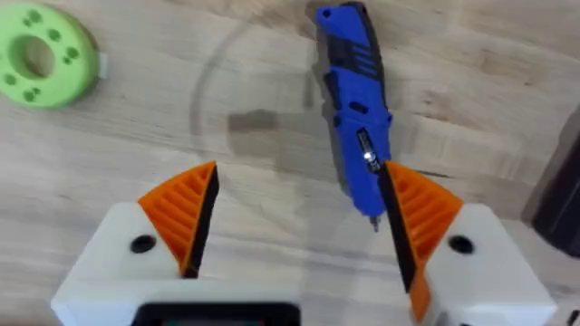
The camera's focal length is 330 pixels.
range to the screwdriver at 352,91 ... 29 cm.
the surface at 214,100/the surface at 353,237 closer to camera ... The surface at 214,100.
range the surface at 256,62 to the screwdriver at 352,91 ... 10 cm.
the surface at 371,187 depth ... 32 cm.
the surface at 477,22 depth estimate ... 32 cm.
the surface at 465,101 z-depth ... 34 cm.
